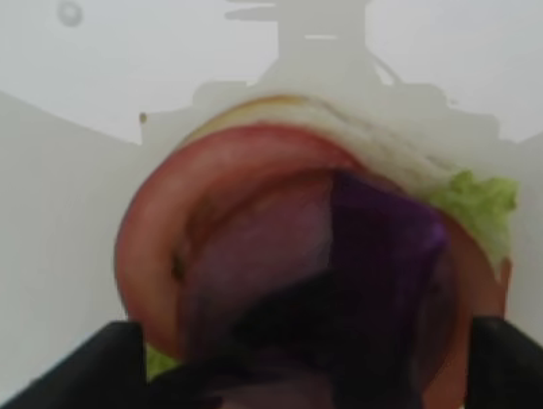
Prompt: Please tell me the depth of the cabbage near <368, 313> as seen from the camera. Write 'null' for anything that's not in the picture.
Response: 12.2 centimetres

